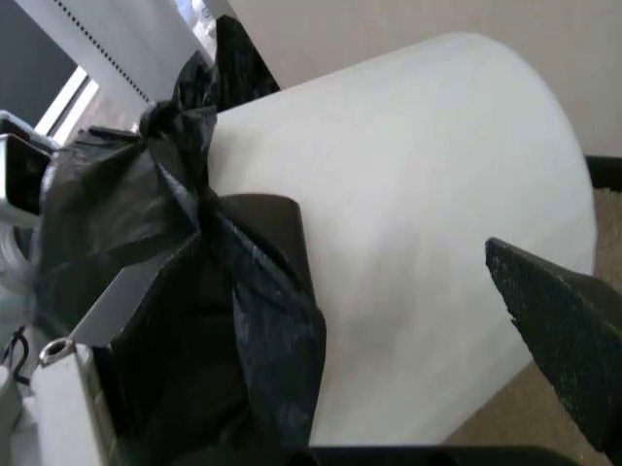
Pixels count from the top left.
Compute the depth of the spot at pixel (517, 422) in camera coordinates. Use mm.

455 mm.

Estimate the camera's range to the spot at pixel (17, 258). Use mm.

291 mm.

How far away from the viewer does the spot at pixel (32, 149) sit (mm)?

240 mm.

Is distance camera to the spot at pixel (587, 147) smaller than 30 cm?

No.

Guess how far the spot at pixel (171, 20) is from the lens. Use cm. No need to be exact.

121 cm.

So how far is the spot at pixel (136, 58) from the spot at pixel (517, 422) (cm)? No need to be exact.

137 cm.

